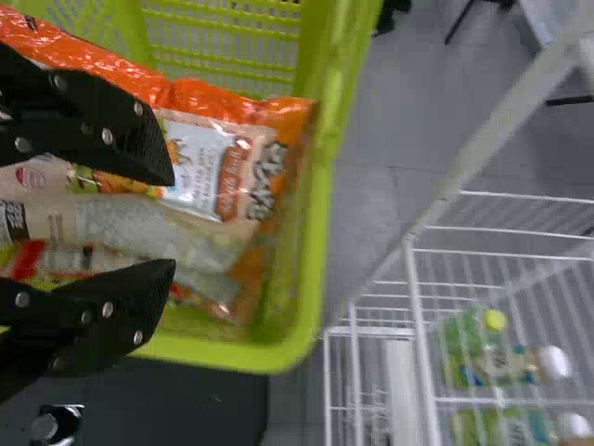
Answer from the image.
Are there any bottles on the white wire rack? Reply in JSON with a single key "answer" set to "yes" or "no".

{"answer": "yes"}

What's the distance from my viewpoint to pixel [264, 367] in cm? Digits only.

18.2

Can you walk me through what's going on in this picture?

A dark two-fingered gripper reaches over a bright green plastic basket holding several packaged goods. To the right, a white wire rack holds some bottles with green and yellow colouring. The floor around them is grey, and the picture is a little blurry.

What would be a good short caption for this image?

A black gripper hovers over packaged food in a lime-green basket beside a white wire rack.

Could you figure out which of the green basket at pixel [316, 204] and pixel [42, 302] is farther away?

green basket at pixel [316, 204]

